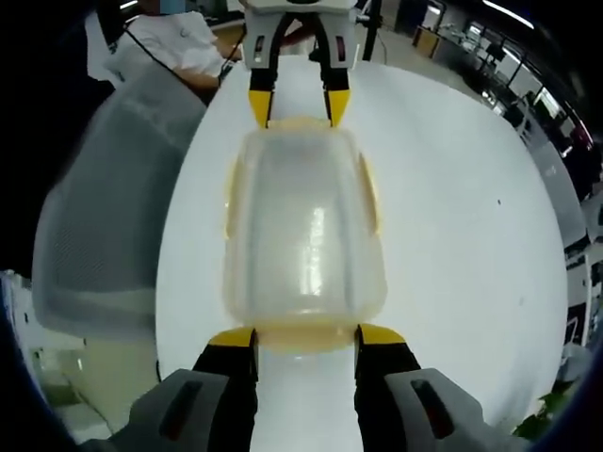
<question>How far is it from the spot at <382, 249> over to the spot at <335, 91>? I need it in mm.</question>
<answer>179 mm.</answer>
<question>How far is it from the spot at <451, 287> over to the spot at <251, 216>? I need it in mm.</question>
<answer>266 mm.</answer>
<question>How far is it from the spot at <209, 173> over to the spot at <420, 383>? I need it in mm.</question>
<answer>309 mm.</answer>
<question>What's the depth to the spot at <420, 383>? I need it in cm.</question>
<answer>4.6 cm.</answer>
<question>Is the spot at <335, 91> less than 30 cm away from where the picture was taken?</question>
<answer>Yes.</answer>
